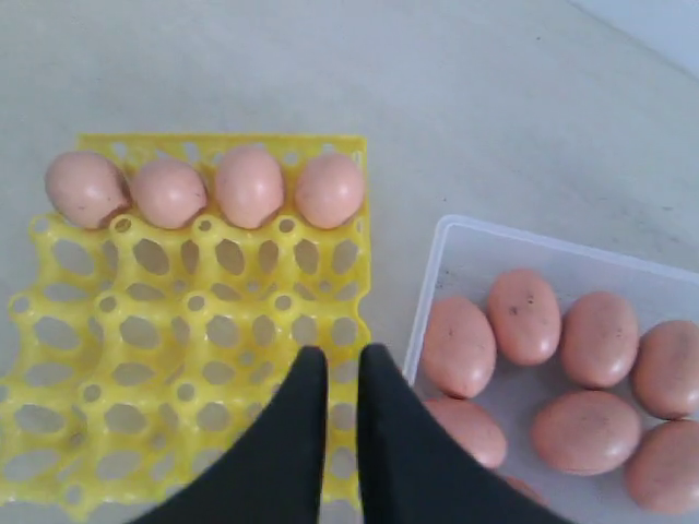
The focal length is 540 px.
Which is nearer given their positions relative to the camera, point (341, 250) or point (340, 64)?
point (341, 250)

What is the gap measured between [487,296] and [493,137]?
13.2cm

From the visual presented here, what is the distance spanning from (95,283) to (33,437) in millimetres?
94

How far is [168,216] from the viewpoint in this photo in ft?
1.000

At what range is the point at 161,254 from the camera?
341 mm

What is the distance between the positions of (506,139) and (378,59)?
12.2 centimetres

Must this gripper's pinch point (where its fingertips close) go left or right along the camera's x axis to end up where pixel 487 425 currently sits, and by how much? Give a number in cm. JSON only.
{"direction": "right", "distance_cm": 7.5}

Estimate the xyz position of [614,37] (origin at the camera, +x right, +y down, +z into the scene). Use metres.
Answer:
(0.221, -0.167, 0.451)

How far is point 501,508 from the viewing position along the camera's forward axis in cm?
6.2

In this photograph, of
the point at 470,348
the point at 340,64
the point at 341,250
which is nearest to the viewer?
the point at 470,348

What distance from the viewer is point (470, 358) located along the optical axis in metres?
0.303

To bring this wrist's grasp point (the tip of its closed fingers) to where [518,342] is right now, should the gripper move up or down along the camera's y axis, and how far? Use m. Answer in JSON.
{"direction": "down", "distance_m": 0.028}

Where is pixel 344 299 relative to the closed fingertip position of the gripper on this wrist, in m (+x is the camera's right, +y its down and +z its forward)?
(-0.002, 0.008, 0.231)

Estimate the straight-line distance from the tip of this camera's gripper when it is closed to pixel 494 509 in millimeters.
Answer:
61

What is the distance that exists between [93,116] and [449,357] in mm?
315

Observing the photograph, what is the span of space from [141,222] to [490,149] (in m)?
0.252

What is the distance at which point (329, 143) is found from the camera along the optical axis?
0.374 meters

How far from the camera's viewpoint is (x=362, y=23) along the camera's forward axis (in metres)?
0.454

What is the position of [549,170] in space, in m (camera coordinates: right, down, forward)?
(0.149, -0.050, 0.399)

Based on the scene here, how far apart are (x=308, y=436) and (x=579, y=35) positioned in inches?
18.31

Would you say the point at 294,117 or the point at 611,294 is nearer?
the point at 611,294

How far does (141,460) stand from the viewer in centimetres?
30.5

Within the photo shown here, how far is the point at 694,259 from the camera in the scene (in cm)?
37.2

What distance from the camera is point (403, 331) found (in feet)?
1.141

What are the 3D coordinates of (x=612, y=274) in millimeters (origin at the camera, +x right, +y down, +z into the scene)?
(178, 24, 365)

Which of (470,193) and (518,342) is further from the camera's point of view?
(470,193)

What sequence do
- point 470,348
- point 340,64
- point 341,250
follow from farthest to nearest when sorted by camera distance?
1. point 340,64
2. point 341,250
3. point 470,348
